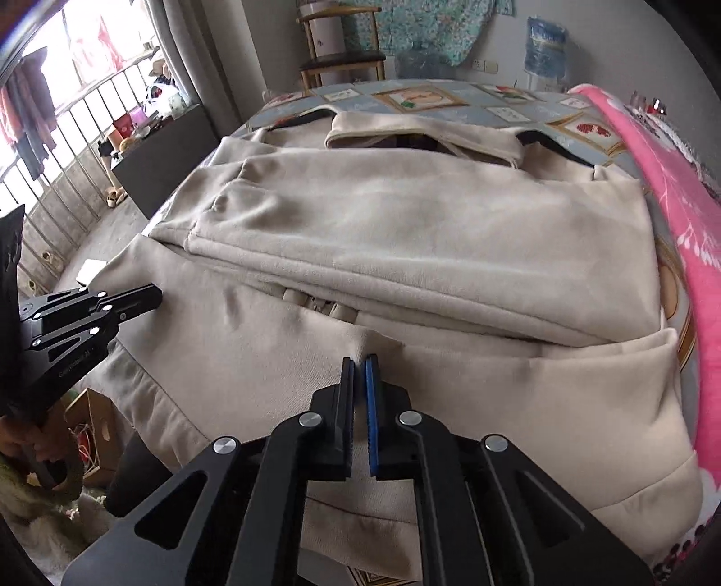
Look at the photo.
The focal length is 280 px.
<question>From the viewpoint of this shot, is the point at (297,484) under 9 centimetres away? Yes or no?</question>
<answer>yes</answer>
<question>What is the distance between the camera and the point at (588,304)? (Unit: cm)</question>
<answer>11.0 centimetres</answer>
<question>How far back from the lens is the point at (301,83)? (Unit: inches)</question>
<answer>53.1 inches</answer>
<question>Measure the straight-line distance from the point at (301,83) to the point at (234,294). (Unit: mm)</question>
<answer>1831 millimetres</answer>
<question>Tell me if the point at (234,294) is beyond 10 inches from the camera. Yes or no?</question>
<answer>no</answer>
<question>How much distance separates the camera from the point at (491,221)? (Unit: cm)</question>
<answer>17.2 centimetres</answer>
